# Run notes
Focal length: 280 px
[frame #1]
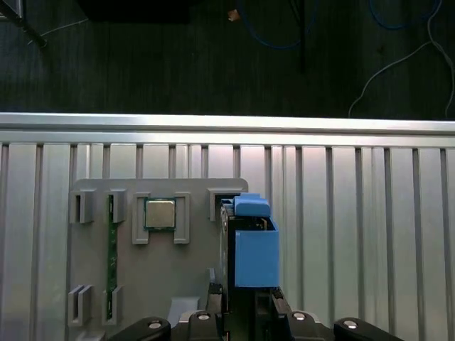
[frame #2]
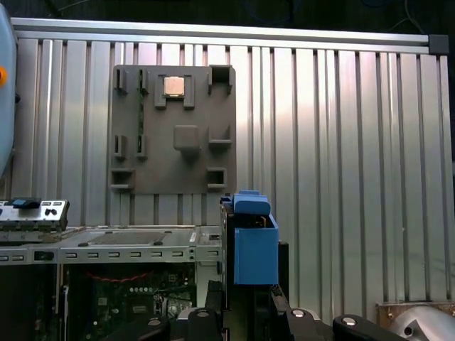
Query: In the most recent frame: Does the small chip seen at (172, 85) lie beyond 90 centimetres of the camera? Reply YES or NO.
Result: NO
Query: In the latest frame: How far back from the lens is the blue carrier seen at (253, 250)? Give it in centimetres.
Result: About 12.8 centimetres
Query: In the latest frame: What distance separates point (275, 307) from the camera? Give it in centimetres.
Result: About 12.1 centimetres
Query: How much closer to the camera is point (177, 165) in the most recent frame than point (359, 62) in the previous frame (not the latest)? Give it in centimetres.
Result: 76.4 centimetres
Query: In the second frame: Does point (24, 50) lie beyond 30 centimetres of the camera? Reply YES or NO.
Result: YES
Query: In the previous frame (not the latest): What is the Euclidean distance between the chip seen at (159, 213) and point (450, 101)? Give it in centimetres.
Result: About 148.7 centimetres
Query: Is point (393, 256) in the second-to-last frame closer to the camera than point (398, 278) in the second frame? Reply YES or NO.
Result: YES
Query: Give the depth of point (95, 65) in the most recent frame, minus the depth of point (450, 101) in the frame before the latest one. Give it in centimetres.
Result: -79.0 centimetres
